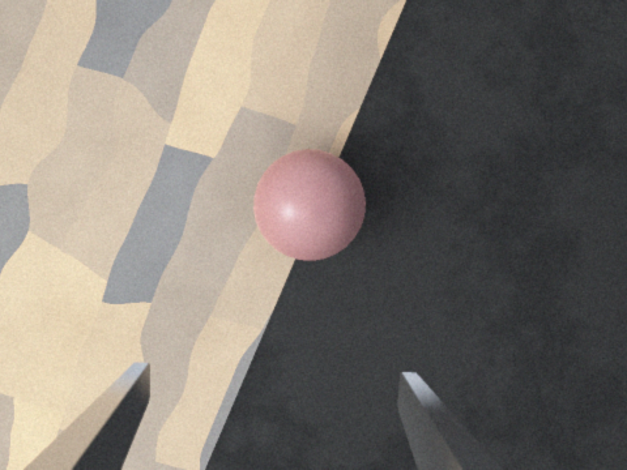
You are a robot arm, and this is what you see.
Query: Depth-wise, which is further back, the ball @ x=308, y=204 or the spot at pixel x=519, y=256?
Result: spot at pixel x=519, y=256
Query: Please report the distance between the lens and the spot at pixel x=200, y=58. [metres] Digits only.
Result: 0.219
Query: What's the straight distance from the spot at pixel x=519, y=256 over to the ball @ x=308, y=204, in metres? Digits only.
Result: 0.098
